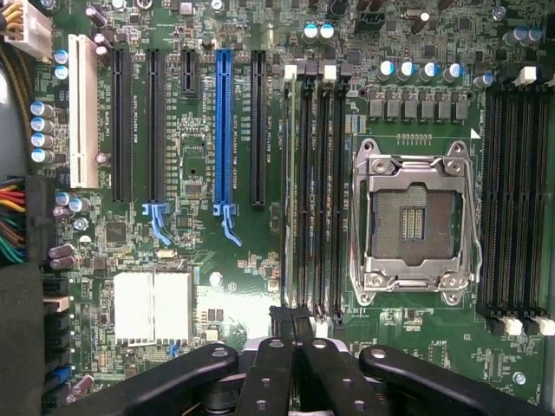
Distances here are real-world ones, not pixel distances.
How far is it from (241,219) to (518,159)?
17.6 cm

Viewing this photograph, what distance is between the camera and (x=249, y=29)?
0.673 ft

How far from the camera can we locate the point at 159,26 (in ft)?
0.670

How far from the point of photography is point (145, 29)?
204 mm

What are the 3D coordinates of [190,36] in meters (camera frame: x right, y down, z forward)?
(-0.052, -0.106, 0.205)

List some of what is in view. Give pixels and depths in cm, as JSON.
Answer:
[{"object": "empty socket", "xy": [414, 220], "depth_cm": 21.0}]

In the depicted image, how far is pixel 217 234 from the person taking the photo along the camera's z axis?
21.1cm

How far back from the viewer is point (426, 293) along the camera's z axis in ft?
0.706

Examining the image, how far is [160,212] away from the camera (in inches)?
7.91

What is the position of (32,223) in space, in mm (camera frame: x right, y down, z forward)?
(-136, 6, 188)

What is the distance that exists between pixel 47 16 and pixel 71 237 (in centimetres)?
13.4

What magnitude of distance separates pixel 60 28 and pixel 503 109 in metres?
0.274

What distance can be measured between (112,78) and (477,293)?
259 millimetres

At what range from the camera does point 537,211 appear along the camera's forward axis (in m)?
0.211

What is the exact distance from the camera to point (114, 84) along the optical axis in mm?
199
